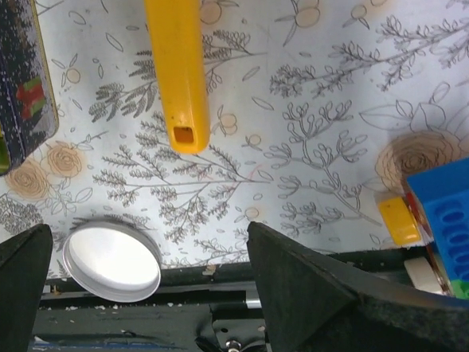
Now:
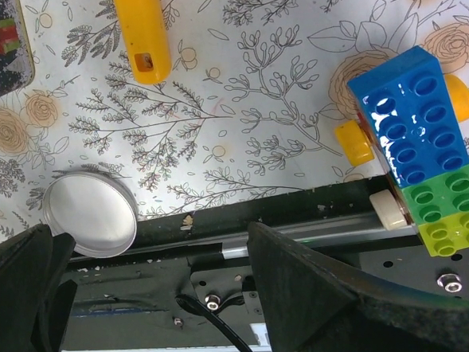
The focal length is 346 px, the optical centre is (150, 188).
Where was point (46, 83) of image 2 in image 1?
[71, 136]
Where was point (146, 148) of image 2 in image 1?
[175, 204]
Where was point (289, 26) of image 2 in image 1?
[341, 101]
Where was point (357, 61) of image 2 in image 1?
[410, 140]
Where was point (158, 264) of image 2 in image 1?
[178, 307]
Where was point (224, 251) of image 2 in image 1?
[248, 301]
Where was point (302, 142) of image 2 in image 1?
[341, 211]
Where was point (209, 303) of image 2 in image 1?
[230, 348]
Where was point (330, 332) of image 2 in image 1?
on the gripper
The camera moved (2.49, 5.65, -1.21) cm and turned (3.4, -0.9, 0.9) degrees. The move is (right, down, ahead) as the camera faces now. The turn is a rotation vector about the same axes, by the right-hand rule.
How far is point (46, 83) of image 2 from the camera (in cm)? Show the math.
Same point in image 1: (71, 136)
Lens distortion: small
Without the rotation = (71, 136) rotated by (-3.4, 0.9, -0.9) degrees = (77, 158)
Parallax in y = 158 − 83 = 75 px
Pixels from centre = 158 − 188 = -30 px
Depth = (focal length × move down − pixels from centre × move ahead) / parallax = (346 × 5.65 − (-30) × (-1.21)) / 75 = (1954.9 − 36.3) / 75 = 1918.6 / 75 = 25.6 cm
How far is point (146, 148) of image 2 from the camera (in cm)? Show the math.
Same point in image 1: (175, 204)
Lens distortion: small
Without the rotation = (175, 204) rotated by (-3.4, 0.9, -0.9) degrees = (181, 224)
Parallax in y = 224 − 148 = 76 px
Pixels from centre = 224 − 188 = 36 px
Depth = (focal length × move down − pixels from centre × move ahead) / parallax = (346 × 5.65 − 36 × (-1.21)) / 76 = (1954.9 − (-43.56)) / 76 = 1998.46 / 76 = 26.3 cm
